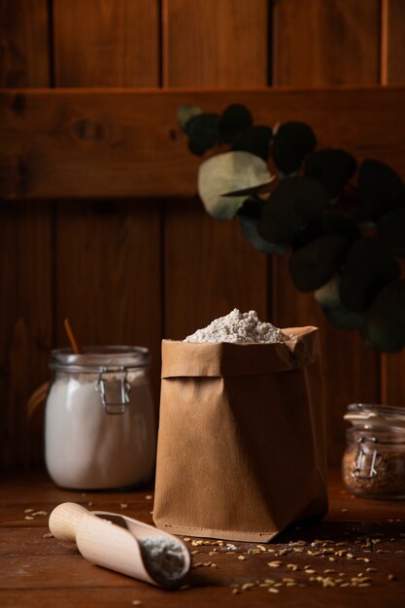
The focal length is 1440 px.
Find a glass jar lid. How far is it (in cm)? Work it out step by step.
Location: (100, 358)
Endpoints: (50, 360), (150, 356)
Apparent span = √((150 - 50)² + (360 - 356)²) = 100 px
Actual span ≈ 10.5 cm
Distance = focal length × actual span / apparent span = 1440 × 10.5 / 100 = 151.2 cm
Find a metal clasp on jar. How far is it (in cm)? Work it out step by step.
Location: (114, 390)
Endpoints: (110, 369), (117, 413)
Apparent span = √((117 - 110)² + (413 - 369)²) = 45 px
Actual span ≈ 4.6 cm
Distance = focal length × actual span / apparent span = 1440 × 4.6 / 45 = 147.2 cm
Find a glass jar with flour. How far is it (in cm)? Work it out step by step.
Location: (100, 419)
Endpoints: (97, 489), (103, 347)
Apparent span = √((103 - 97)² + (489 - 347)²) = 142 px
Actual span ≈ 14.7 cm
Distance = focal length × actual span / apparent span = 1440 × 14.7 / 142 = 149.1 cm
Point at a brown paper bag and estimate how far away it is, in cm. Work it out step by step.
Location: (241, 438)
Endpoints: (218, 537), (286, 329)
Apparent span = √((286 - 218)² + (537 - 329)²) = 219 px
Actual span ≈ 19.6 cm
Distance = focal length × actual span / apparent span = 1440 × 19.6 / 219 = 128.9 cm
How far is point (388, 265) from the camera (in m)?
1.452
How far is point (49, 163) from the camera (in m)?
1.606
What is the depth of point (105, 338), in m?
1.648
